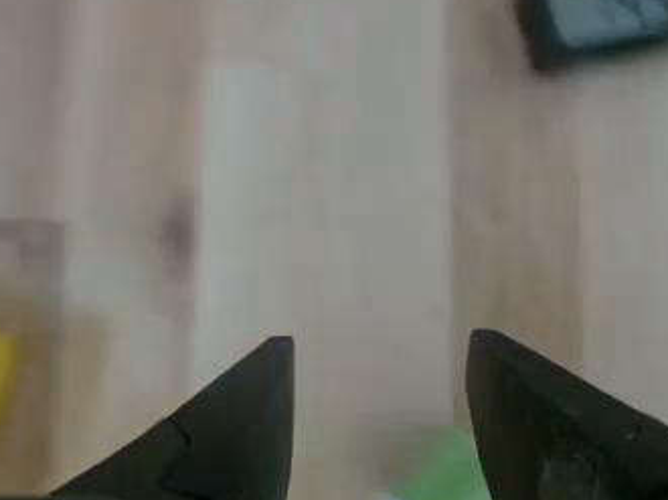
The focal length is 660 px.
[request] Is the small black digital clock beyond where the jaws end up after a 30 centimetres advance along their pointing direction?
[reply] No.
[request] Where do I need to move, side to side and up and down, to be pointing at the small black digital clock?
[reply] 9.2 centimetres to the right, then 5.6 centimetres up.
